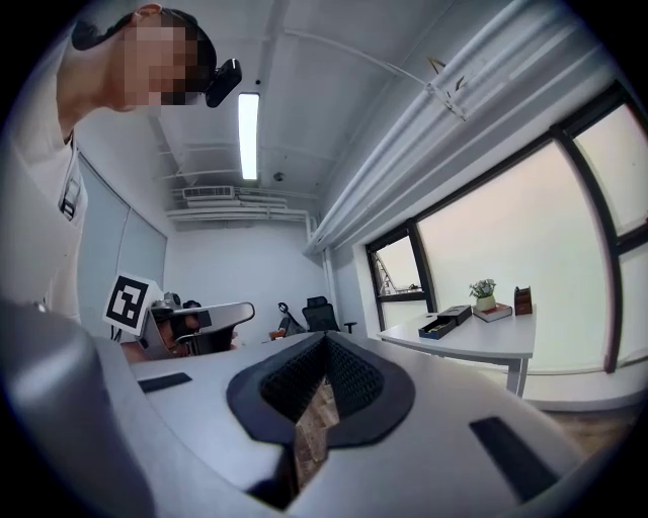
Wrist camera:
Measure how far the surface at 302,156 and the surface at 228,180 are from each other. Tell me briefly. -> It comes to 1.5 m.
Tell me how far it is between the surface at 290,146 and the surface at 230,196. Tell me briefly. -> The distance is about 1.3 m.
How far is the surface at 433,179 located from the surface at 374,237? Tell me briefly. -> Roughly 1.1 m in a straight line.
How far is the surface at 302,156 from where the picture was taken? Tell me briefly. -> Roughly 2.2 m from the viewpoint.
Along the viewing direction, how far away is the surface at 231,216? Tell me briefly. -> 2.5 m.
